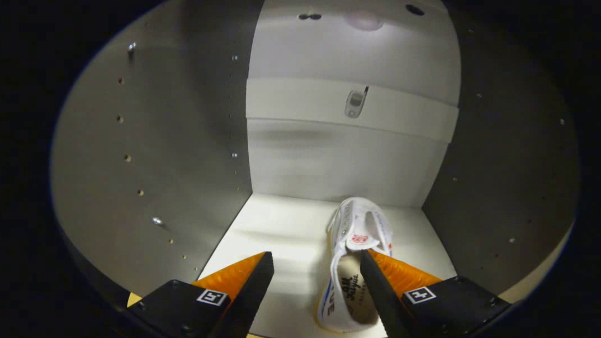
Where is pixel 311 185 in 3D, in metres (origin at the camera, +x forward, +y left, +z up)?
(0.312, -0.018, -0.032)

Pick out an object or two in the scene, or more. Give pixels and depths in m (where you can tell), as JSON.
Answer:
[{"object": "cabinet floor", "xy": [286, 232], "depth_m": 0.239}, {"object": "shoe cabinet", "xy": [314, 153], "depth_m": 0.289}, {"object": "white shoe", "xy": [354, 265]}]

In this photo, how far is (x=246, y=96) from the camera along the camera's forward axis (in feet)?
0.852

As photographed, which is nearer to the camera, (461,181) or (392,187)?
(461,181)

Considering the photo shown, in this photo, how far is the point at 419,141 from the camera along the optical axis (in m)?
0.252

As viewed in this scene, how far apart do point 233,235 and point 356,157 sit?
228mm

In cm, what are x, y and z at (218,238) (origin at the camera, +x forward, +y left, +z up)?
(21.6, 11.4, -10.6)

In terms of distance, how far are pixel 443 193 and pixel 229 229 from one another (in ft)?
1.160

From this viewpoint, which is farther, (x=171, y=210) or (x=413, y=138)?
(x=413, y=138)

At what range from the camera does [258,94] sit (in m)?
0.258

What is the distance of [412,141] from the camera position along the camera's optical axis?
0.254 m

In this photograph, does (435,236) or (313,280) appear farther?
(435,236)

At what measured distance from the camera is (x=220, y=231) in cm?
22.2

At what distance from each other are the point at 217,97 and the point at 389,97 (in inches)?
9.34

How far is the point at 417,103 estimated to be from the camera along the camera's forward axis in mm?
226

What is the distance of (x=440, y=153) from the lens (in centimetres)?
25.2

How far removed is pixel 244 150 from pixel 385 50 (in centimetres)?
28.9

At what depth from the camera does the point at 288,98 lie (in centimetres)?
25.6
